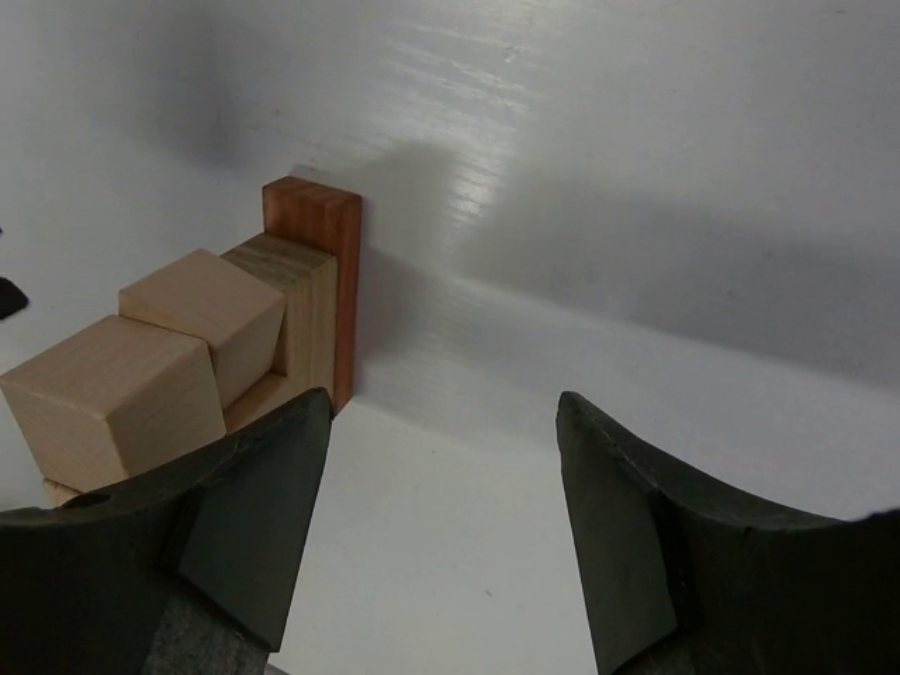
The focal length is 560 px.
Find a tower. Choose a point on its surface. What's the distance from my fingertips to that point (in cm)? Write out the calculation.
Where the fingertips would meet: pixel (441, 403), depth ~ 14.9 cm
Tower: pixel (227, 339), depth ~ 13.6 cm
Forward = object depth - fingertip depth = 13.6 - 14.9 = -1.3 cm
Right of the fingertips ~ -5.3 cm
Down from the fingertips ~ -1.7 cm
Straight-line distance = sqrt(forward**2 + right**2 + down**2) = sqrt((-1.3)**2 + (-5.3)**2 + (-1.7)**2) = 5.7 cm
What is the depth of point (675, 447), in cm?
19.1
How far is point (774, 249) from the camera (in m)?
0.149
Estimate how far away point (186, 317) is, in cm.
13.7
